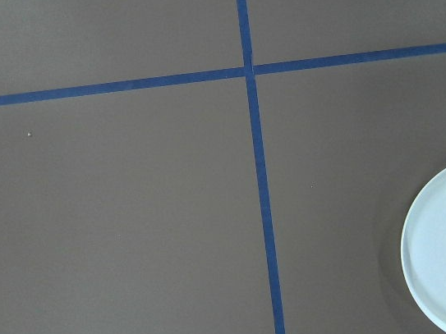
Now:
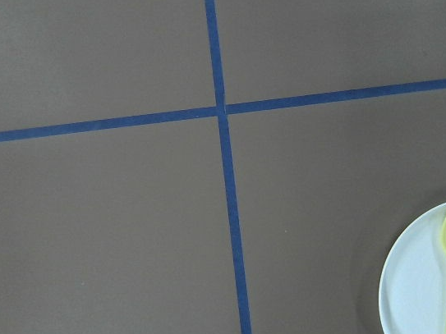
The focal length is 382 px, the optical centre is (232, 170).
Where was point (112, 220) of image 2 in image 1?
[144, 176]
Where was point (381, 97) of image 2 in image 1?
[404, 57]
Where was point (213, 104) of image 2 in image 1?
[241, 65]
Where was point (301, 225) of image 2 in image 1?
[325, 181]
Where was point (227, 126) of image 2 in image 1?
[254, 86]
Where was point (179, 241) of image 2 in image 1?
[209, 196]
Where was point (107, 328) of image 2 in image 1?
[140, 279]
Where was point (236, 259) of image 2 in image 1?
[263, 213]
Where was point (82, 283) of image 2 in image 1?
[117, 236]
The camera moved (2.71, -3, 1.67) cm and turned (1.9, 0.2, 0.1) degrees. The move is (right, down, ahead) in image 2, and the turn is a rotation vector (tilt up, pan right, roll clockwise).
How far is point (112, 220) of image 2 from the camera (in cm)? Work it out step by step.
In image 1: (144, 176)
Lens distortion: small
Without the rotation = (144, 176) rotated by (-1.9, -0.2, -0.1) degrees = (143, 189)
Disparity in x = 143 - 112 = 31 px
Pixels from centre = 143 - 232 = -89 px
Depth = (focal length * move right - pixels from centre * move ahead) / disparity = (382 * 2.71 - (-89) * 1.67) / 31 = (1035.22 - (-148.63)) / 31 = 1183.85 / 31 = 38.2 cm
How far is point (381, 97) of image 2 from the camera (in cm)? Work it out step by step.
In image 1: (404, 57)
Lens distortion: small
Without the rotation = (404, 57) rotated by (-1.9, -0.2, -0.1) degrees = (401, 71)
Disparity in y = 71 - 97 = -26 px
Pixels from centre = 71 - 170 = -99 px
Depth = (focal length * move down - pixels from centre * move ahead) / disparity = (382 * (-3) - (-99) * 1.67) / (-26) = (-1146 - (-165.33)) / (-26) = -980.67 / (-26) = 37.7 cm
